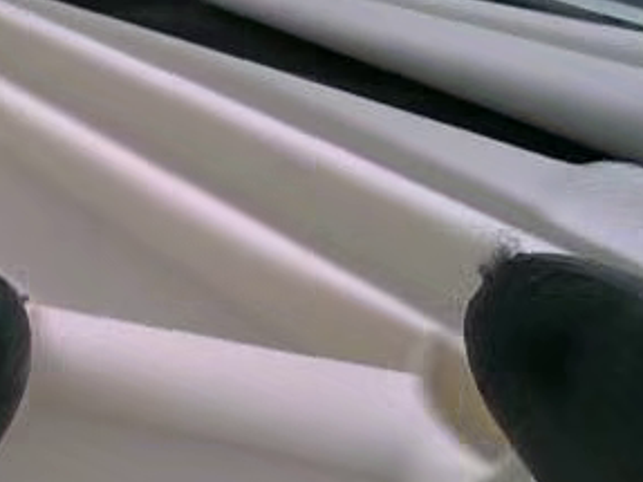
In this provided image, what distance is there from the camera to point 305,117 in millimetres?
332

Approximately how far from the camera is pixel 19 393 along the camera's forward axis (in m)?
0.096

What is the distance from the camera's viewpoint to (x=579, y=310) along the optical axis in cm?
8.6

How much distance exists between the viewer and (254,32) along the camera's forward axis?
1.542 feet

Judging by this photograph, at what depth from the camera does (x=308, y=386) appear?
0.702 feet

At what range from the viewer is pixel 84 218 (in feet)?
0.948

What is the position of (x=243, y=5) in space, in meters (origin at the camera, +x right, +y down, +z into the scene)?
(-0.043, -0.126, 0.484)

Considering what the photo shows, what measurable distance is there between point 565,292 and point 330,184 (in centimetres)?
19.8

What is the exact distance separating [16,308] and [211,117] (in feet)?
0.763

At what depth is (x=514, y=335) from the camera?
0.096 meters

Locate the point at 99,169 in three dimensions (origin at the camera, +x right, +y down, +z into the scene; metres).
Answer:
(-0.076, -0.025, 0.301)

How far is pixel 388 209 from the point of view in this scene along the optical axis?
0.273m

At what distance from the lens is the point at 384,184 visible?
281 mm

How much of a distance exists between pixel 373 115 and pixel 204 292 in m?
0.105

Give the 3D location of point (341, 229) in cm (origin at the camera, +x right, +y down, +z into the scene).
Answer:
(0.5, -0.3, 27.3)

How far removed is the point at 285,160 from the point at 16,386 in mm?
210

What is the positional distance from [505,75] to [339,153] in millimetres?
124
